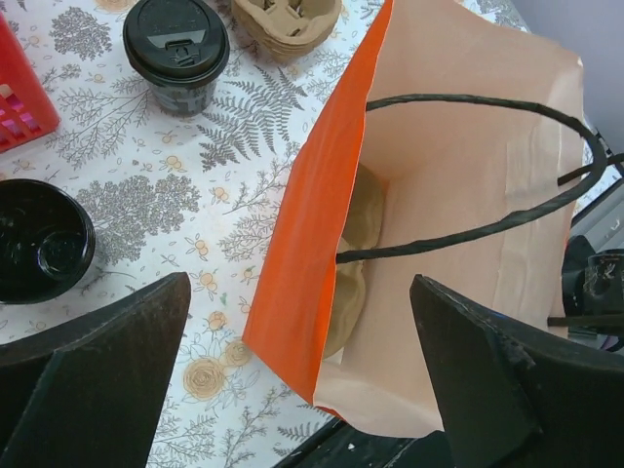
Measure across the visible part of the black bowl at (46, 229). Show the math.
True span ≈ 8.3 cm
Opposite edges: (47, 183), (47, 299)
Apparent span = 299 - 183 = 116 px
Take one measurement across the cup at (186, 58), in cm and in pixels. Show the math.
True span ≈ 8.3 cm
Opposite edges: (129, 58), (228, 58)
Apparent span = 228 - 129 = 99 px
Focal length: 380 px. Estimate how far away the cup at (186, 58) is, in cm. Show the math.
Depth = focal length · true span / apparent span = 380 · 8.3 / 99 = 31.9 cm
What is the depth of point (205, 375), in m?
0.38
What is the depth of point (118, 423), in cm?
9.5
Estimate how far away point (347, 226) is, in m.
0.41
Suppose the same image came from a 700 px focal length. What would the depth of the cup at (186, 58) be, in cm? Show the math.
Depth = focal length · true span / apparent span = 700 · 8.3 / 99 = 58.7 cm
